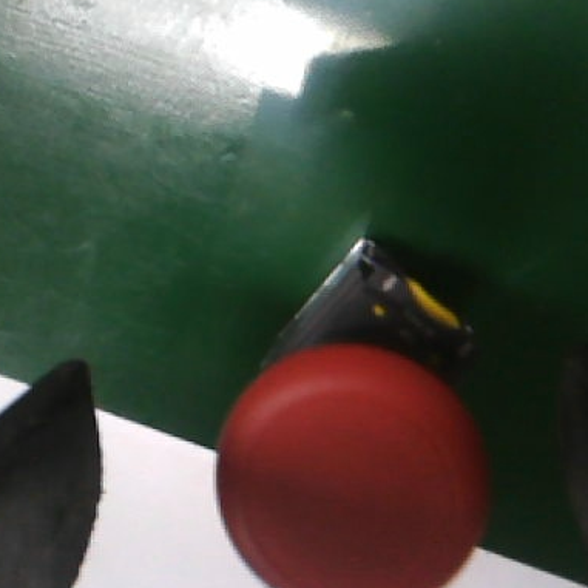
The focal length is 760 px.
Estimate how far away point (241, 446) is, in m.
0.12
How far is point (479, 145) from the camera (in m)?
0.17
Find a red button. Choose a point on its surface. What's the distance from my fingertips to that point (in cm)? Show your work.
Where the fingertips would meet: at (340, 412), depth ≈ 11.7 cm
Red button: at (351, 469), depth ≈ 11.2 cm
Forward = object depth − fingertip depth = 11.2 − 11.7 = -0.5 cm
Right of the fingertips ≈ 0.1 cm
Down from the fingertips ≈ 0.7 cm
Distance = √(forward² + right² + down²) = √((-0.5)² + 0.1² + 0.7²) = 0.9 cm
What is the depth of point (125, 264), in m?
0.18
